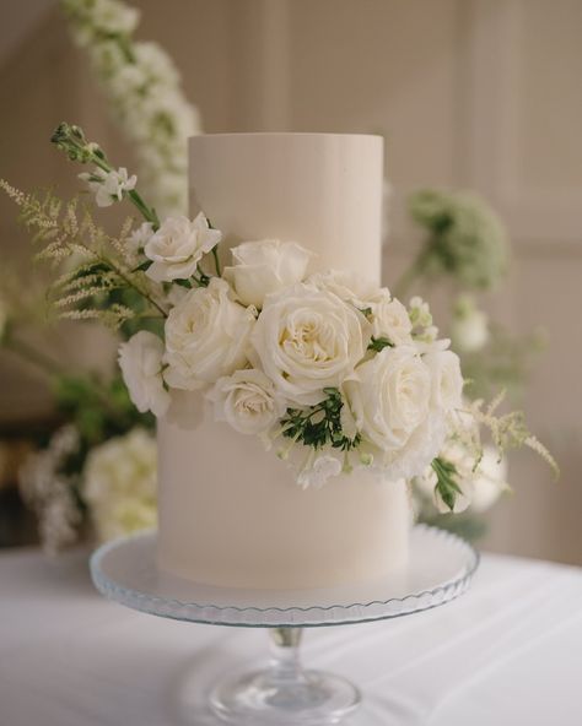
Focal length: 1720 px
Need the glass cake stand's length. [m] Answer in a sentence.
Answer: It's 0.29 metres long.
If you measured the two-tier white cake located at (235, 469) with a tape, what would you get along its longest side, in m? Answer in a sentence.
Answer: I'd put the two-tier white cake located at (235, 469) at 0.36 metres.
how far apart the cake top tier located at (295, 193) and the cluster of white roses located at (294, 353)
[m] Tell me briefly.
Answer: approx 0.16 metres
Distance of the glass cake stand from the lens, in m? Tell me briefly.
Answer: 1.29 metres or so.
Not the length, the width: how wide is the two-tier white cake located at (235, 469), in m? Tell me briefly.
Answer: Somewhere near 0.20 metres.
